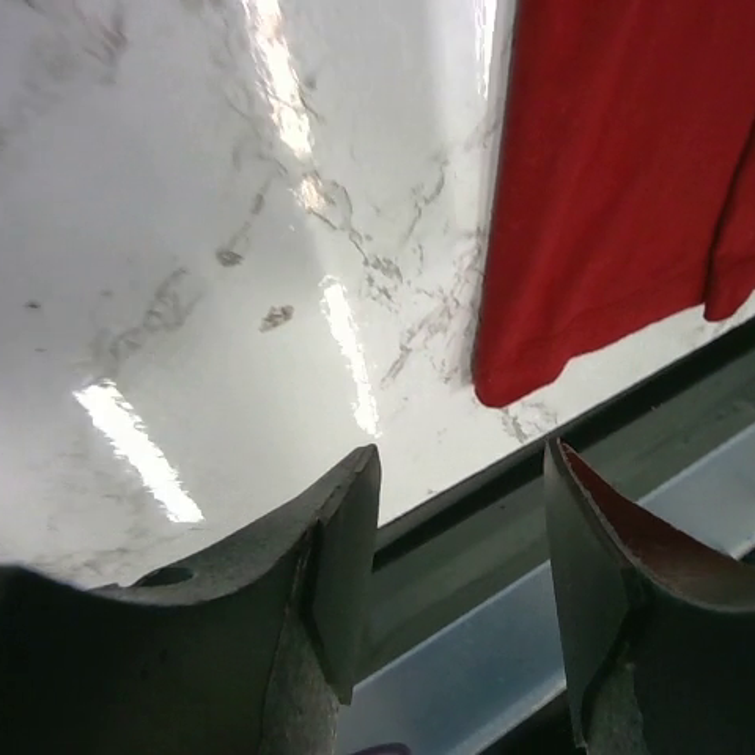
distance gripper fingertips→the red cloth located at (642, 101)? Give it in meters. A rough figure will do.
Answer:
0.13
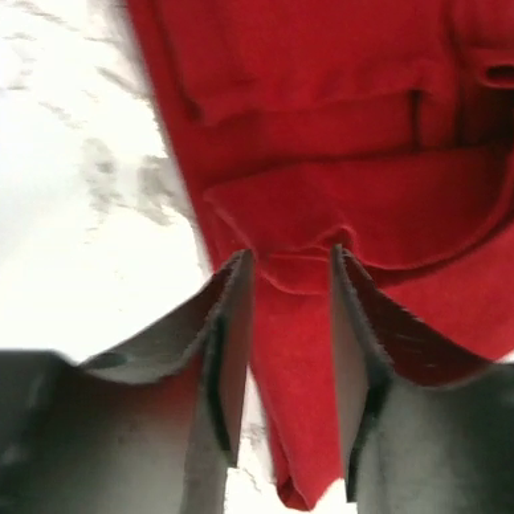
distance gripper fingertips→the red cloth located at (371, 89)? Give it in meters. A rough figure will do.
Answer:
0.08
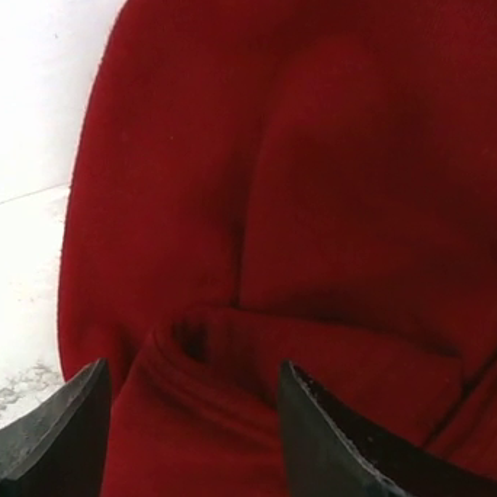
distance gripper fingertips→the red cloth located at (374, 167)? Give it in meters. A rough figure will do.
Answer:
0.07
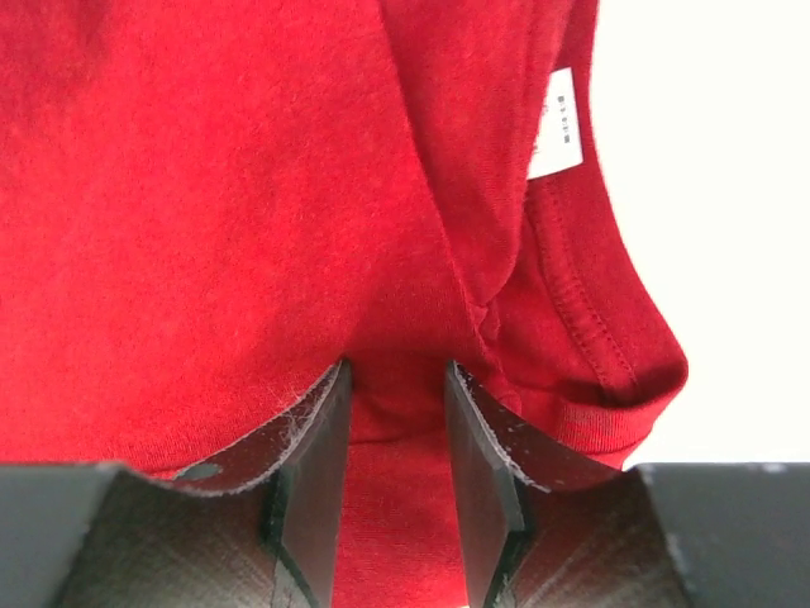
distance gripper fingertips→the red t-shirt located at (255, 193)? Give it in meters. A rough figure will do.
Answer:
0.07
